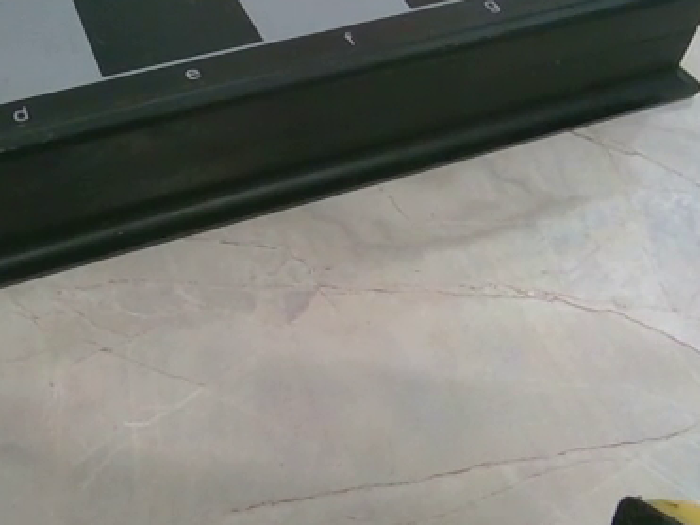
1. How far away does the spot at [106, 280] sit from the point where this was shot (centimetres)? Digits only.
17.8
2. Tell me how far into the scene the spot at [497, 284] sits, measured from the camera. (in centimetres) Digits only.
19.1
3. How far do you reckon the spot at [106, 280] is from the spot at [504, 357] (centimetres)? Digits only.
9.7
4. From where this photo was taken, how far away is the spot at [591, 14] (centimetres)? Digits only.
20.0
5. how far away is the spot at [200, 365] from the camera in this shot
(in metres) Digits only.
0.167
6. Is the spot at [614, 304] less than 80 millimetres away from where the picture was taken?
no
